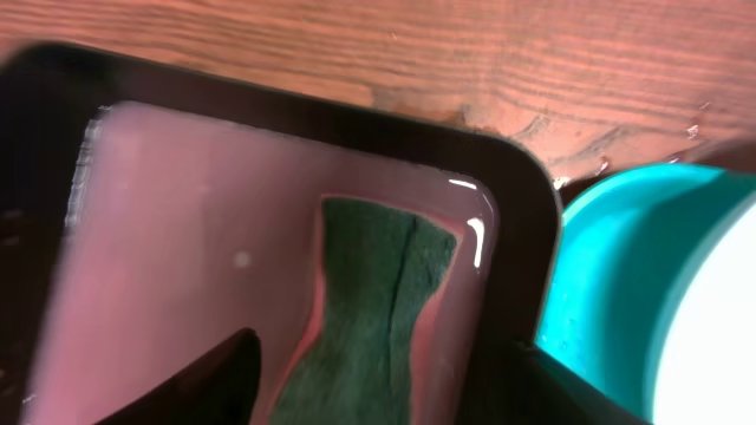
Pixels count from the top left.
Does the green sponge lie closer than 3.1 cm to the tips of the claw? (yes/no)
No.
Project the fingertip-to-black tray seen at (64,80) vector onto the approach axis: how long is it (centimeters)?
Still 7.4 cm.
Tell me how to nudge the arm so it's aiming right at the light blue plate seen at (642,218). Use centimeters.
10.0 cm to the right and 0.7 cm up.
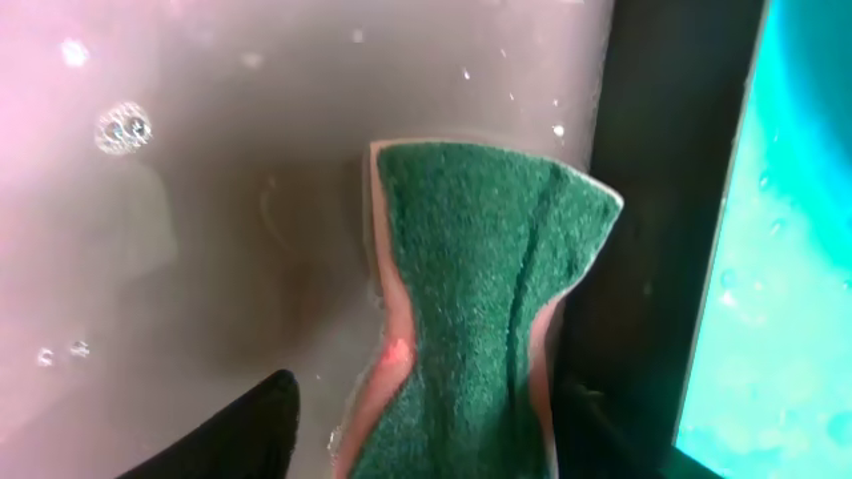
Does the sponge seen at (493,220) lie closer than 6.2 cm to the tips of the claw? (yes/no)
Yes.
